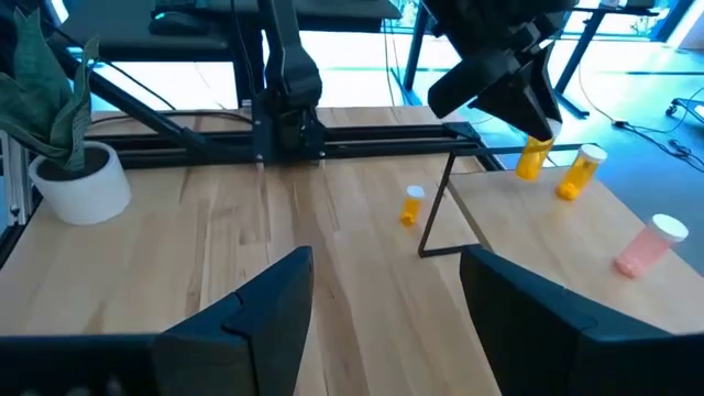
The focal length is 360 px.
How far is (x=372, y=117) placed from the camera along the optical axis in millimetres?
747

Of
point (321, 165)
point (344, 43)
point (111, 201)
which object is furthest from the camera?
point (344, 43)

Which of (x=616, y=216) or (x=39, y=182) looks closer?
(x=616, y=216)

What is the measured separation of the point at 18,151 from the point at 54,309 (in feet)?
0.74

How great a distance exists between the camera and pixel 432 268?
0.49 metres

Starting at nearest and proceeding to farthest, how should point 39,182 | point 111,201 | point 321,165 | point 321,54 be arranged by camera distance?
point 39,182
point 111,201
point 321,165
point 321,54

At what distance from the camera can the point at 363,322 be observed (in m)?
0.42

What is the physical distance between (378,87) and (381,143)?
7.008ft

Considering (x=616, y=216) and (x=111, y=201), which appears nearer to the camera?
(x=616, y=216)

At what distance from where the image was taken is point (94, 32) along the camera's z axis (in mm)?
765

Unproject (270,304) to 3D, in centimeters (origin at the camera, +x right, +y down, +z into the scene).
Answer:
(-1.7, 2.1, 6.9)

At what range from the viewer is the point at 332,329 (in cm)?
41.2

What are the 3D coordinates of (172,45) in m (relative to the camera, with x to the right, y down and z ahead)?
(-0.422, -0.344, 0.795)

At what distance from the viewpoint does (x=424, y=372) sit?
1.274 ft

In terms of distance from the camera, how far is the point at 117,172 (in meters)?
0.48

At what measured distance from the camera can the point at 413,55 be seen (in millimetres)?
2637

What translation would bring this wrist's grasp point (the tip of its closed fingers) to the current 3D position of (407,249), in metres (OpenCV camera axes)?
(0.059, 0.055, 0.404)

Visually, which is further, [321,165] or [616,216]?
[321,165]

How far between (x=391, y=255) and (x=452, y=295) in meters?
0.10

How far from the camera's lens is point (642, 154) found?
239.6 cm

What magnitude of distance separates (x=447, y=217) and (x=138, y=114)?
1.603 ft

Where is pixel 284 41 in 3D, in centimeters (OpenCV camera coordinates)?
(-10.8, -22.6, 51.2)

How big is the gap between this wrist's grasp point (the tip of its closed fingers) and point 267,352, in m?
0.05

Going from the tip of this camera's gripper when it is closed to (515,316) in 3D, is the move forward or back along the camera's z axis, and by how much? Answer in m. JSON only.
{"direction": "back", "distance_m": 0.033}

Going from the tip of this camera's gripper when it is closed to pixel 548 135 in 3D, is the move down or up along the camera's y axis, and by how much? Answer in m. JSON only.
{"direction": "up", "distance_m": 0.081}

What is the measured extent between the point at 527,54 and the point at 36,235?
0.61 metres

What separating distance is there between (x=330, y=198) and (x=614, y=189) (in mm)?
2155
